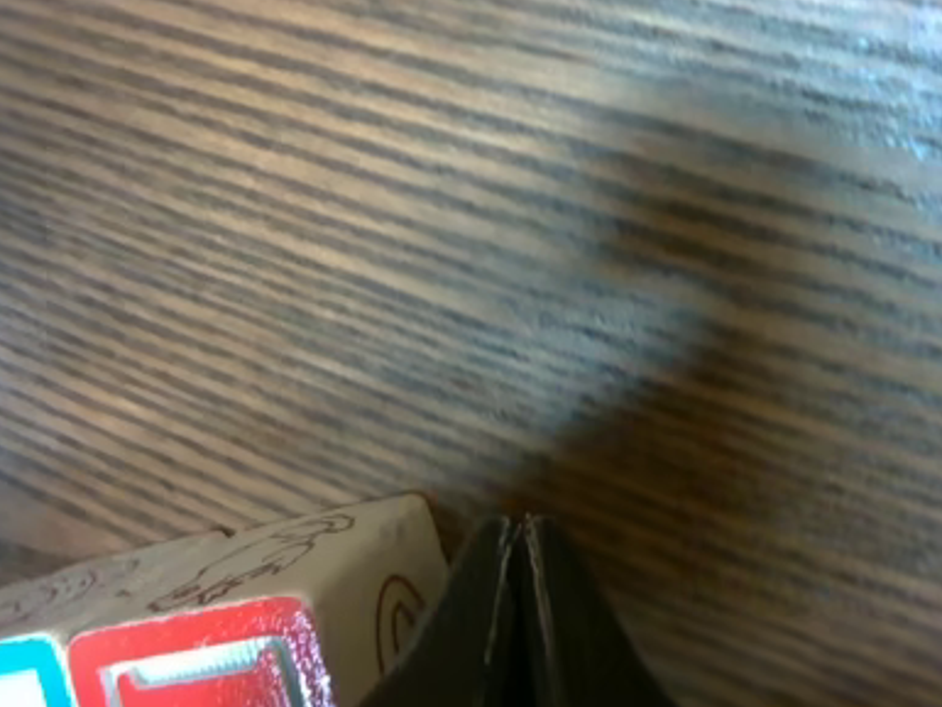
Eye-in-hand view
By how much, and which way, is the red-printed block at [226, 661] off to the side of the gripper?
2.6 centimetres left

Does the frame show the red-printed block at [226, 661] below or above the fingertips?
below

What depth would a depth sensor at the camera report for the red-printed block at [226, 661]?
7.3 centimetres

